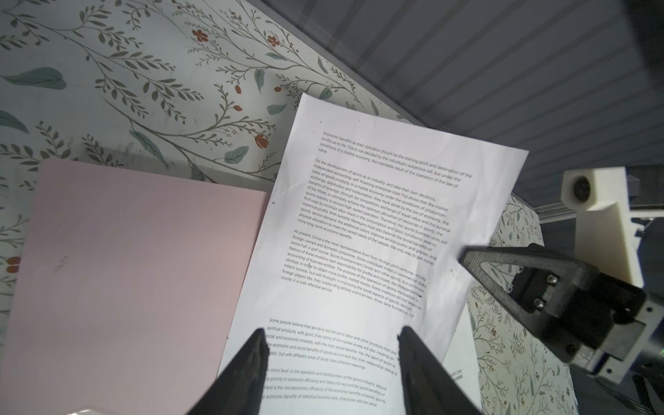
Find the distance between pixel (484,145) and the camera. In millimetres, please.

~205 mm.

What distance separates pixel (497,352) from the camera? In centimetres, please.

~42.1 cm.

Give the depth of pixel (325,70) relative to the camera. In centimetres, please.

~35.9 cm.

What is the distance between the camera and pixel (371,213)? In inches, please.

~8.9 in.

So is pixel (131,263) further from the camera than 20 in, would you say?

No.

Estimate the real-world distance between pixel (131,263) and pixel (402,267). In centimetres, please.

~23.0 cm.

